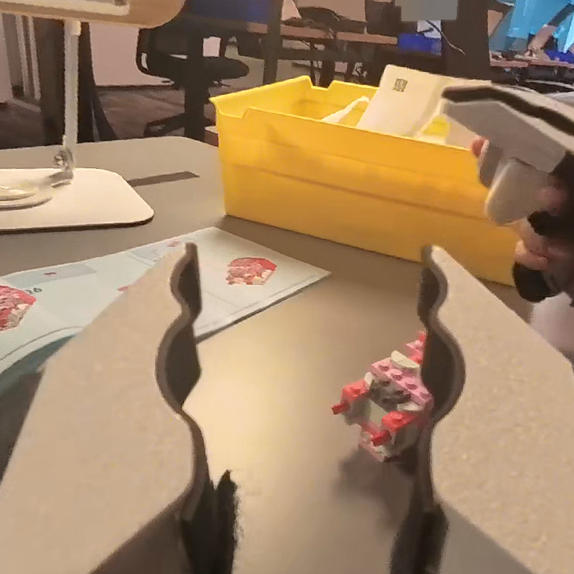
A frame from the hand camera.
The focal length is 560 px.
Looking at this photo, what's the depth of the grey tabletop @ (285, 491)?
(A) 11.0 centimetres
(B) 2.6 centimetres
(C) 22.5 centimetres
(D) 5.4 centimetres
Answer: (C) 22.5 centimetres
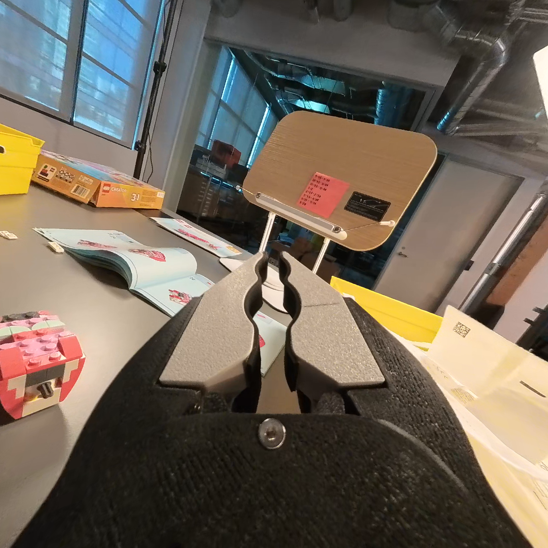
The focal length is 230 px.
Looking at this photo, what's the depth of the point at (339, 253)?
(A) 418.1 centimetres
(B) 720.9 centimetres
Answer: (A) 418.1 centimetres
